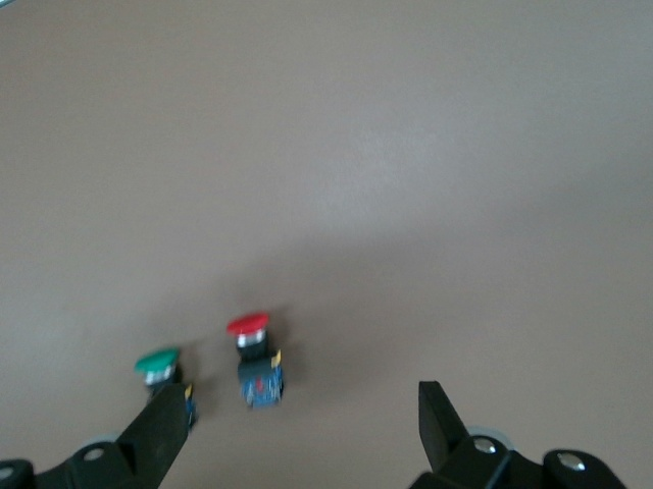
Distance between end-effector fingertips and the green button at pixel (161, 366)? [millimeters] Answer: 250
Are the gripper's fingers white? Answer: No, the gripper's fingers are black.
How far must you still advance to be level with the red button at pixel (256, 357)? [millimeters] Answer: 192
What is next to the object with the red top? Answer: A similar object with a green top.
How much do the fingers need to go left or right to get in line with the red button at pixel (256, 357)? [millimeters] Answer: left by 54
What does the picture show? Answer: Two small push-button-like objects, one with a red top and one with a green top, sit on a plain greyish-beige surface, with black gripper fingers at the bottom edge.
